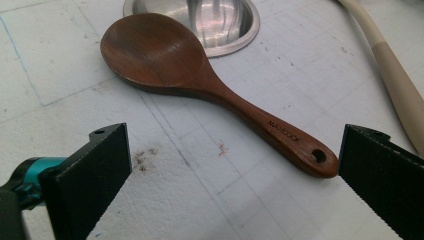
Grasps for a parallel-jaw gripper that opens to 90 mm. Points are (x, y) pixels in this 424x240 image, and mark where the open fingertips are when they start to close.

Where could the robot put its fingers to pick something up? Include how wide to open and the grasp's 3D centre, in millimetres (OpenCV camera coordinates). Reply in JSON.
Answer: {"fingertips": [[211, 117], [232, 85]], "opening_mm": 39, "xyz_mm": [9, -15, 175]}

